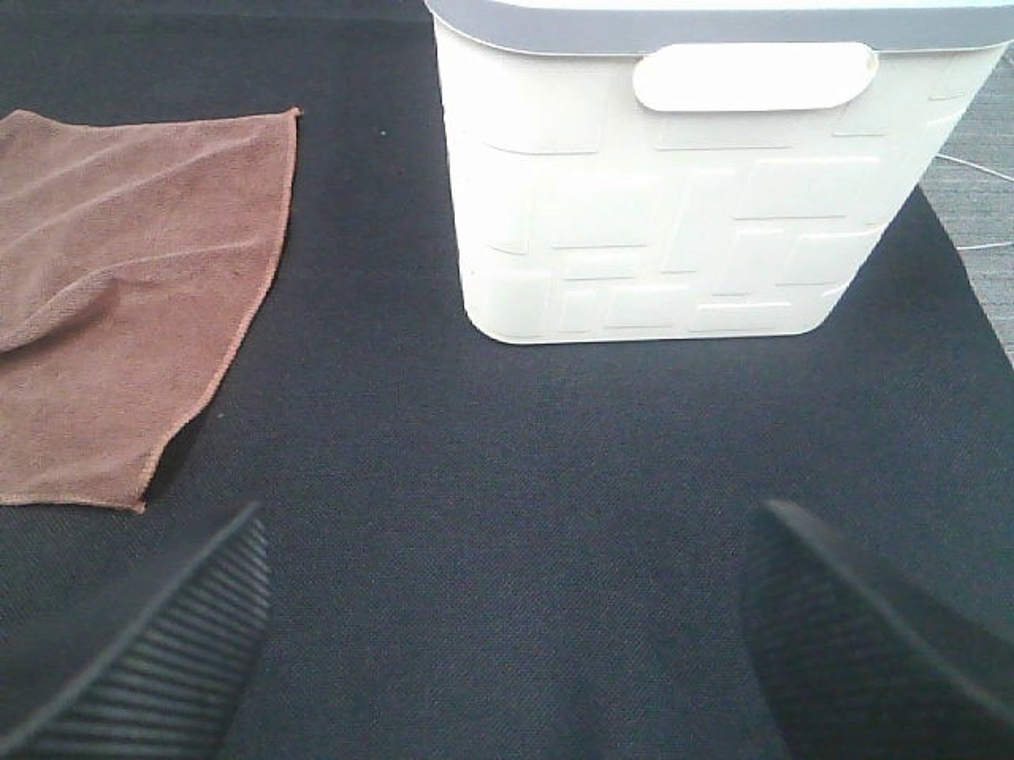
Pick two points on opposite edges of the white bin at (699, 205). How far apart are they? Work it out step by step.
True size ≈ 21.4 cm
Edge pixels: (450, 172), (924, 172)
Apparent size = 924 - 450 = 474 px
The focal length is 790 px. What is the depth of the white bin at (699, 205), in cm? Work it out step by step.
Distance from the camera = focal length * true size / apparent size = 790 * 21.4 / 474 = 35.7 cm
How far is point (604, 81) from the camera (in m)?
0.307
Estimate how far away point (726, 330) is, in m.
0.455
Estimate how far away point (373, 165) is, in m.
0.543
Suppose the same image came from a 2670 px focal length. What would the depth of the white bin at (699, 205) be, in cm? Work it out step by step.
Distance from the camera = focal length * true size / apparent size = 2670 * 21.4 / 474 = 120.5 cm
